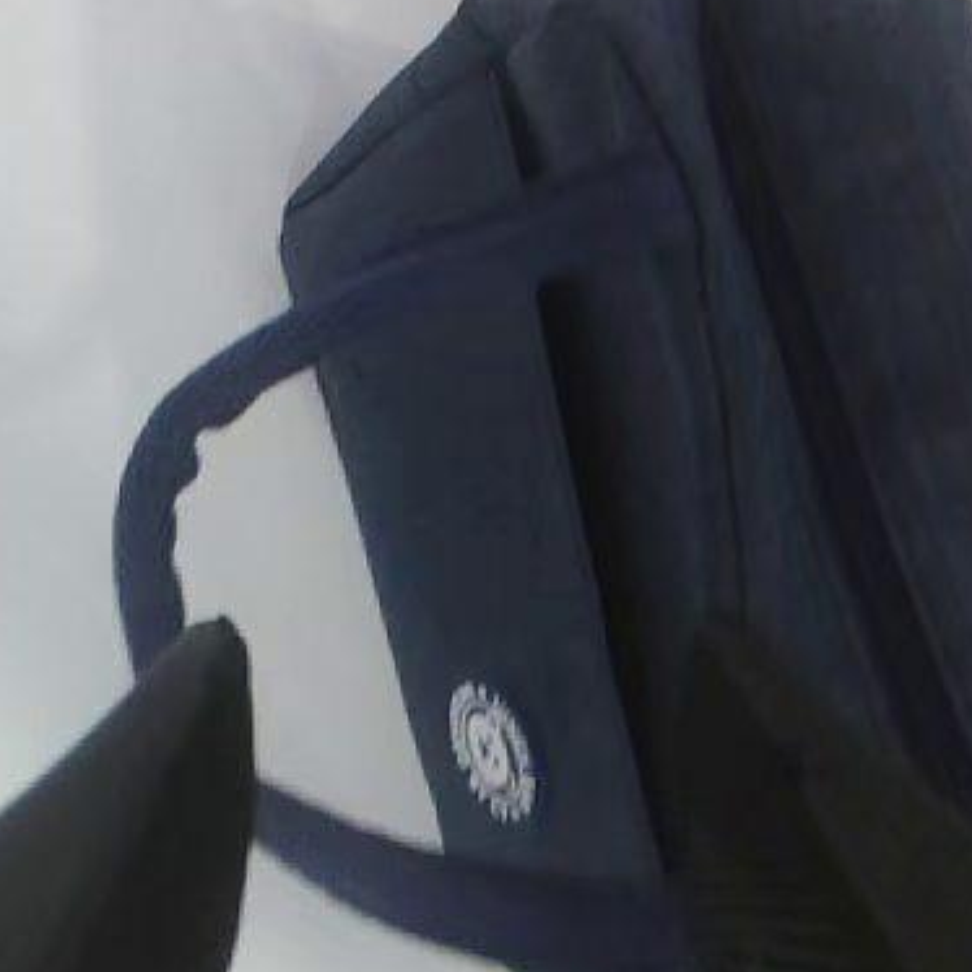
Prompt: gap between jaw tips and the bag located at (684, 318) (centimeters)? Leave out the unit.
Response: 11.1

